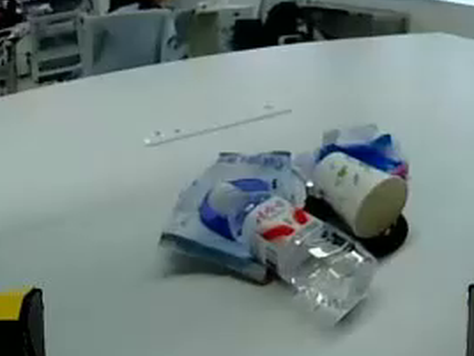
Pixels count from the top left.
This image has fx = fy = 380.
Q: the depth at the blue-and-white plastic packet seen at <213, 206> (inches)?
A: around 15.3 inches
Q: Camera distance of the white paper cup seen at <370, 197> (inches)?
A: around 12.8 inches
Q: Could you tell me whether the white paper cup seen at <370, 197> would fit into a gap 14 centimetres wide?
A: yep
